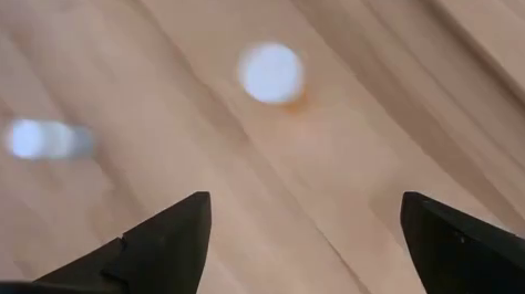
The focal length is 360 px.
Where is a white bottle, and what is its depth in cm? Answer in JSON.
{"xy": [39, 139], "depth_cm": 30.2}
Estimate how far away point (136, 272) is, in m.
0.062
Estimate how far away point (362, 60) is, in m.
0.325
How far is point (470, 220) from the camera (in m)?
0.084
